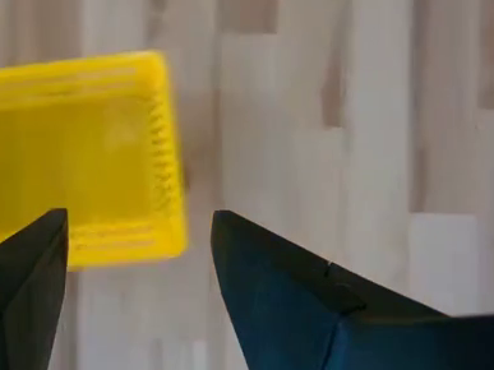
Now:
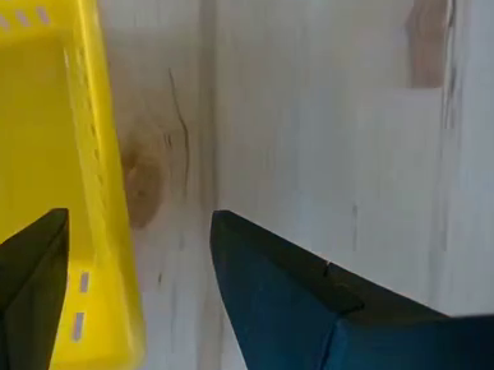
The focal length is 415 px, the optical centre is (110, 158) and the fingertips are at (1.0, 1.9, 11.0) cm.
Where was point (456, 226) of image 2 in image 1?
[352, 208]
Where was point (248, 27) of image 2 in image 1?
[237, 96]
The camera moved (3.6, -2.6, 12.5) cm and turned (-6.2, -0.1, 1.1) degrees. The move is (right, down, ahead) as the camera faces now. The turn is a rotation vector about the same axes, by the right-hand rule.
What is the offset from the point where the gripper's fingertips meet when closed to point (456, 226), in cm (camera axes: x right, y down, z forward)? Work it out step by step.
Match in image 1: (352, 208)
Lens distortion: small
Corrected for the turn = (352, 208) rotated by (6.2, 0.1, -1.1) degrees = (352, 158)
Shift in x = 352 - 456 = -104 px
Pixels from centre = 352 - 110 = 242 px
Depth = (focal length · move right - pixels from centre · move ahead) / shift = (415 · 3.6 - 242 · 12.5) / (-104) = (1494 - 3025) / (-104) = -1531 / (-104) = 14.7 cm
Right of the camera = (x - centre x) · depth / focal length = (456 - 110) · 14.7 / 415 = 12.3 cm
Down from the camera = (y - centre y) · depth / focal length = (226 - 158) · 14.7 / 415 = 2.4 cm
Offset = (right, down, depth) - fingertips = (12.3, 2.4, 14.7) - (1.0, 1.9, 11.0) = (11.3, 0.5, 3.7) cm
Between the fingers? no
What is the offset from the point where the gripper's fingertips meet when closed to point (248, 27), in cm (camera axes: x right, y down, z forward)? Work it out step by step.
Match in image 1: (237, 96)
Lens distortion: small
Corrected for the turn = (237, 96) rotated by (6.2, 0.1, -1.1) degrees = (239, 47)
Shift in y = 47 - 27 = 20 px
Pixels from centre = 47 - 158 = -111 px
Depth = (focal length · move down - pixels from centre · move ahead) / shift = (415 · (-2.6) - (-111) · 12.5) / 20 = (-1079 - (-1387.5)) / 20 = 308.5 / 20 = 15.4 cm
Right of the camera = (x - centre x) · depth / focal length = (248 - 110) · 15.4 / 415 = 5.1 cm
Down from the camera = (y - centre y) · depth / focal length = (27 - 158) · 15.4 / 415 = -4.9 cm
Offset = (right, down, depth) - fingertips = (5.1, -4.9, 15.4) - (1.0, 1.9, 11.0) = (4.1, -6.8, 4.4) cm
Between the fingers? no
